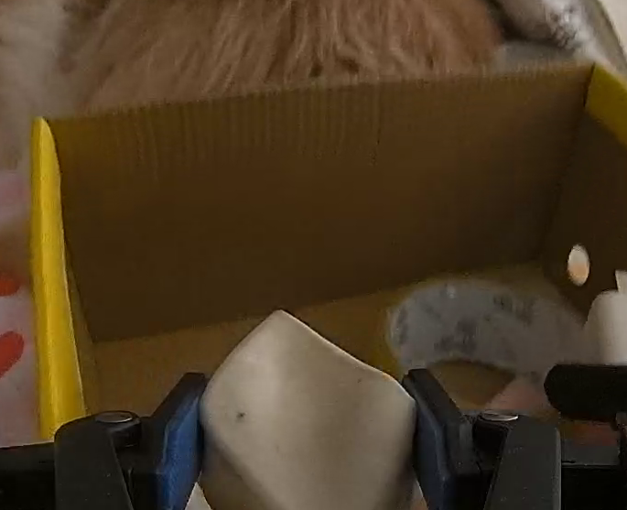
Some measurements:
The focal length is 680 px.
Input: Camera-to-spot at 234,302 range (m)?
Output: 0.300 metres
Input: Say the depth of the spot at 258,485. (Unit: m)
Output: 0.118 metres
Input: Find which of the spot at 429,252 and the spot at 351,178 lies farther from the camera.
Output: The spot at 429,252
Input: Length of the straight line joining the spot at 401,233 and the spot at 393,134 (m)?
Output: 0.054 metres
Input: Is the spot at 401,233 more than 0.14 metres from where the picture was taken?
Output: Yes
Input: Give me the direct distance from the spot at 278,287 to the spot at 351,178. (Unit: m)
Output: 0.062 metres
